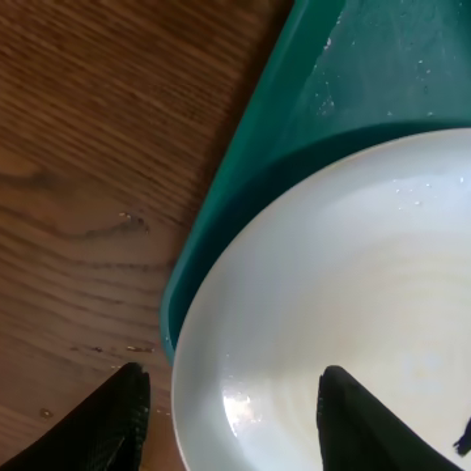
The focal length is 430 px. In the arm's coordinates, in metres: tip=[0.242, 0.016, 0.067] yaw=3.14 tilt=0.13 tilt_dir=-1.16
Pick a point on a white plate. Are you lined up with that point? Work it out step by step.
White plate: pixel (402, 301)
Going straight down, the gripper lands at: (238, 287)
Gap right in the picture: about 0.060 m
Gap up in the picture: about -0.010 m
Picture right, in the arm's axes = (cos(yaw), sin(yaw)) = (cos(3.14), sin(3.14)) = (-1.000, 0.002)
Picture up, in the arm's axes = (-sin(yaw), cos(yaw)) = (-0.002, -1.000)
Move = gap right * picture right + gap up * picture up = 0.060 * (-1.000, 0.002) + (-0.010) * (-0.002, -1.000) = (-0.060, 0.010) m
Goal = tip + move = (0.242, 0.016) + (-0.060, 0.010) = (0.182, 0.026) m
Distance to move = sqrt((-0.060)^2 + 0.010^2) = 0.061 m
Lined up (within 0.02 m)? 0.061 >= 0.02, so no
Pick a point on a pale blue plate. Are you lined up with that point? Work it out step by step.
Pale blue plate: pixel (428, 288)
Going straight down, the gripper lands at: (238, 287)
Gap right in the picture: about 0.069 m
Gap up in the picture: about -0.005 m
Picture right, in the arm's axes = (cos(yaw), sin(yaw)) = (cos(3.14), sin(3.14)) = (-1.000, 0.002)
Picture up, in the arm's axes = (-sin(yaw), cos(yaw)) = (-0.002, -1.000)
Move = gap right * picture right + gap up * picture up = 0.069 * (-1.000, 0.002) + (-0.005) * (-0.002, -1.000) = (-0.069, 0.005) m
Goal = tip + move = (0.242, 0.016) + (-0.069, 0.005) = (0.173, 0.021) m
Distance to move = sqrt((-0.069)^2 + 0.005^2) = 0.069 m
Lined up (within 0.02 m)? 0.069 >= 0.02, so no
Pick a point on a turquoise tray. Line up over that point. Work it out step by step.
Turquoise tray: pixel (338, 90)
Going straight down, the gripper lands at: (238, 287)
Gap right in the picture: about 0.032 m
Gap up in the picture: about 0.063 m
Picture right, in the arm's axes = (cos(yaw), sin(yaw)) = (cos(3.14), sin(3.14)) = (-1.000, 0.002)
Picture up, in the arm's axes = (-sin(yaw), cos(yaw)) = (-0.002, -1.000)
Move = gap right * picture right + gap up * picture up = 0.032 * (-1.000, 0.002) + 0.063 * (-0.002, -1.000) = (-0.032, -0.063) m
Goal = tip + move = (0.242, 0.016) + (-0.032, -0.063) = (0.210, -0.047) m
Distance to move = sqrt((-0.032)^2 + (-0.063)^2) = 0.071 m
Already lined up (within 0.02 m)? 0.071 >= 0.02, so no
